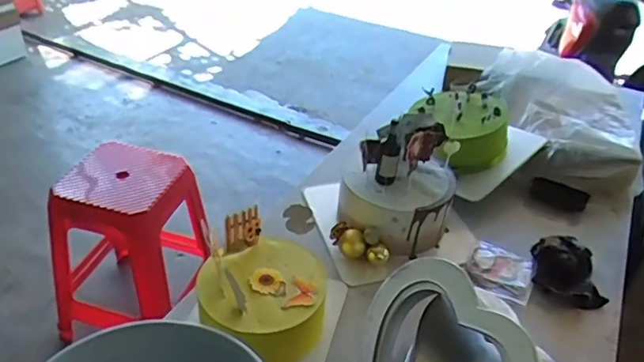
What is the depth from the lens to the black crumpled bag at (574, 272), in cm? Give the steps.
Edge pixels: (532, 246), (608, 302)
Physical span parallel to the image plane ≈ 15.5 cm
Span in the image = √((608 − 532)² + (302 − 246)²) = 94 px
Focal length ≈ 540 px
Distance = focal length × physical span / span in the image = 540 × 15.5 / 94 = 89.0 cm
